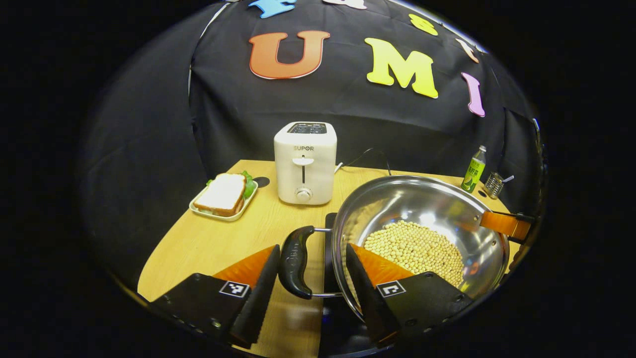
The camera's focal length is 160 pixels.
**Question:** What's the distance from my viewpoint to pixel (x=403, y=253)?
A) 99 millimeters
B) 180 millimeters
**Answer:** B

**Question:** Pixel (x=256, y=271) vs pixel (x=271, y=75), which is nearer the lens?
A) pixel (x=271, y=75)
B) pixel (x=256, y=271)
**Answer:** B

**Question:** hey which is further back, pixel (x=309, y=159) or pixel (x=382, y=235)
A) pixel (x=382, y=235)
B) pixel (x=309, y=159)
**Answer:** B

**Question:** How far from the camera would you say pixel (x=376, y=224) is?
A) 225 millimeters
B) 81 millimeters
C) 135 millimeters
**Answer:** A

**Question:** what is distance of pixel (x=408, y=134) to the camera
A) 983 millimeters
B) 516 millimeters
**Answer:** B

